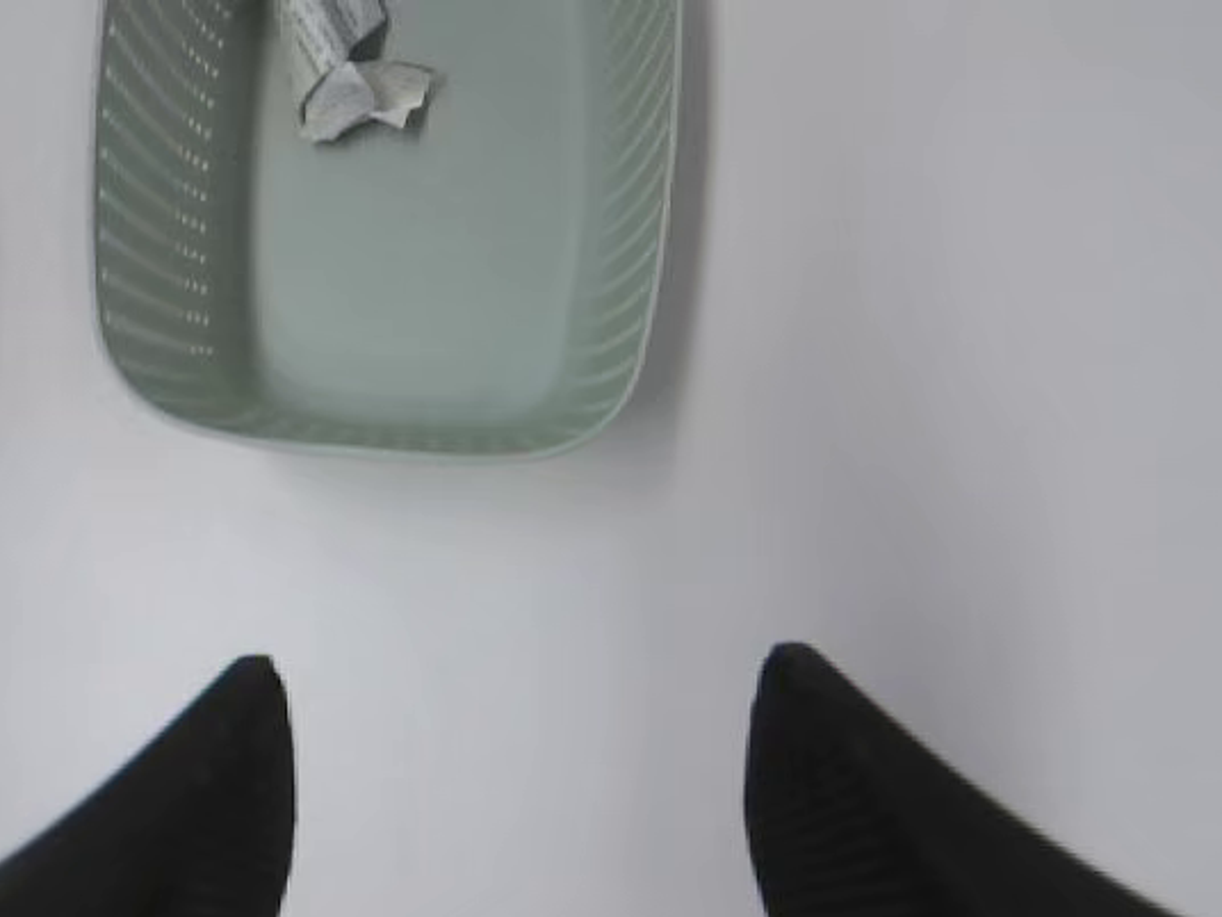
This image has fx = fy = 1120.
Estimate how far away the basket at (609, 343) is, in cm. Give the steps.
Physical span: about 15.7 cm
Opposite edges: (94, 228), (666, 228)
Span in the image = 666 - 94 = 572 px
Distance from the camera = focal length * physical span / span in the image = 1120 * 15.7 / 572 = 30.7 cm
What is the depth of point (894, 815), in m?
0.085
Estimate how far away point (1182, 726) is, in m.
0.384
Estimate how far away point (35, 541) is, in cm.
36.9
